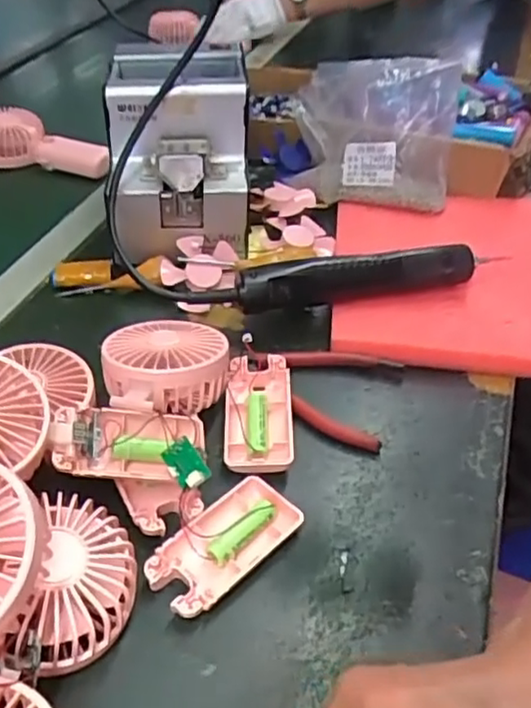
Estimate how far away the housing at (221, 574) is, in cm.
38.1
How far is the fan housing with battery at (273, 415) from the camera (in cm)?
45.8
